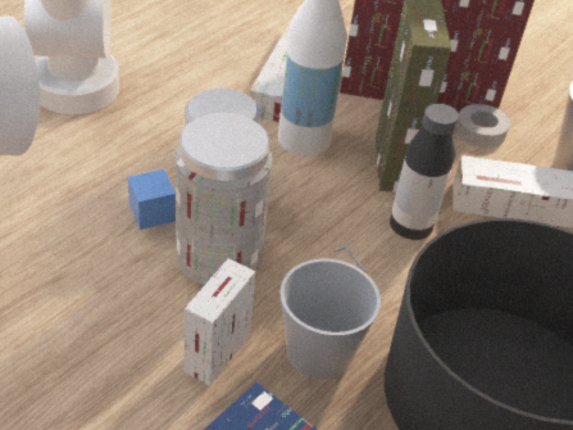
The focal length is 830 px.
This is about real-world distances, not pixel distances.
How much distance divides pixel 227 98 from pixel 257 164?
0.481 ft

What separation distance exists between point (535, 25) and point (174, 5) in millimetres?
496

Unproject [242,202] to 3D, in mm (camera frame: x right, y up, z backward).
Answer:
(-38, 11, -711)

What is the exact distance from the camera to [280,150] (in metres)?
0.942

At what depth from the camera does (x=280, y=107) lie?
0.964 m

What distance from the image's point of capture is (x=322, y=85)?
87.6 centimetres

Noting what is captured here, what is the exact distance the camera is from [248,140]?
2.340 ft

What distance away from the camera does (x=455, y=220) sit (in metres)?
0.885

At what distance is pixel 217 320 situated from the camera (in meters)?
0.653

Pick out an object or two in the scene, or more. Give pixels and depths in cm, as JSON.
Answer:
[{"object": "box", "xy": [410, 84], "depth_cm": 81.2}, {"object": "pot", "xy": [530, 352], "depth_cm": 76.3}]

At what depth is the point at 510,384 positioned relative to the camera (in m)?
0.735

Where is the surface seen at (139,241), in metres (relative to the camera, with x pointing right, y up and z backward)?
(-0.147, -0.027, -0.821)

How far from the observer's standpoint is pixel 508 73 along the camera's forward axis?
3.198 ft
